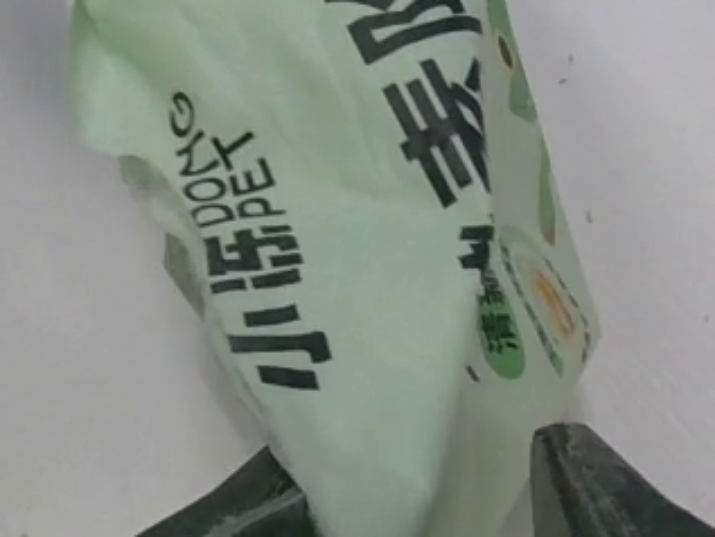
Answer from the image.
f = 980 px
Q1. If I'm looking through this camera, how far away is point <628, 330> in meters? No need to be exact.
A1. 0.32 m.

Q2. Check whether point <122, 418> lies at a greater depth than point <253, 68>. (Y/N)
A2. Y.

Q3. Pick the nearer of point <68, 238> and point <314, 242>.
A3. Point <314, 242>.

